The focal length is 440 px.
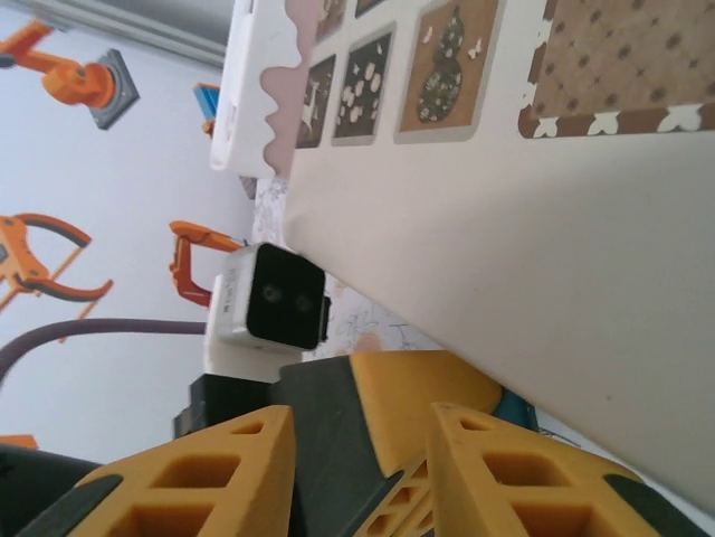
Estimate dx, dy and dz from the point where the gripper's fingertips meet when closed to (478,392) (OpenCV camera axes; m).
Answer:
(0.032, 0.000, 0.026)

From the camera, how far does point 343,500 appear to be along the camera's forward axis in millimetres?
116

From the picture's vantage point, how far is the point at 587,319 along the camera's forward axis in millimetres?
68

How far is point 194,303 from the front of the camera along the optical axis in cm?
67.2

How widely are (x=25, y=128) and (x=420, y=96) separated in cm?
68.3

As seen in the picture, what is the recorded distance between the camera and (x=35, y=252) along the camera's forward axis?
58.3 centimetres

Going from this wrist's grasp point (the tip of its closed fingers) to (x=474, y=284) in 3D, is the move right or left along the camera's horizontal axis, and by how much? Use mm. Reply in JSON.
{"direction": "right", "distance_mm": 23}

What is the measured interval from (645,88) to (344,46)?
132 mm

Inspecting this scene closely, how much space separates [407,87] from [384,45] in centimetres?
2.6

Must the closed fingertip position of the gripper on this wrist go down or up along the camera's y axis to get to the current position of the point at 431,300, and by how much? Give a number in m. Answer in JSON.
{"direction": "up", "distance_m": 0.026}

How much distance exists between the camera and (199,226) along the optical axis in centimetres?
68.8

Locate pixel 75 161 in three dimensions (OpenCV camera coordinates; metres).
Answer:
(-0.400, -0.149, 0.616)

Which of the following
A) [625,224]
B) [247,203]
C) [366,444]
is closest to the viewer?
[625,224]

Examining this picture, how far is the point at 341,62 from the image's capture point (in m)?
0.174

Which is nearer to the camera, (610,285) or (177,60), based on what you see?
(610,285)

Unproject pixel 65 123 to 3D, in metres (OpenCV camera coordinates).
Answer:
(-0.414, -0.203, 0.615)

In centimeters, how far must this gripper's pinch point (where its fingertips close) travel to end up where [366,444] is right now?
2.6

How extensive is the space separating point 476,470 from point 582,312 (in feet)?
0.096

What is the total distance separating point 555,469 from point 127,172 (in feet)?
2.328

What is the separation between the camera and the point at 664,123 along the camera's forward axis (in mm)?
62

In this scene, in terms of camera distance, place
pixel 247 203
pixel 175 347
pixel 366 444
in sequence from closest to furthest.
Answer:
pixel 366 444
pixel 175 347
pixel 247 203

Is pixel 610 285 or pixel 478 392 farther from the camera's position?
pixel 478 392

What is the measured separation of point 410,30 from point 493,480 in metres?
0.118

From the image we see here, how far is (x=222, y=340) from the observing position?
0.185 metres

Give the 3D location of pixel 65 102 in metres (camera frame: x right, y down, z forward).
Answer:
(-0.416, -0.234, 0.618)

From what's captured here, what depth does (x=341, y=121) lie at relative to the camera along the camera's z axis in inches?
6.60

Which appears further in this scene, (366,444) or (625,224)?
(366,444)
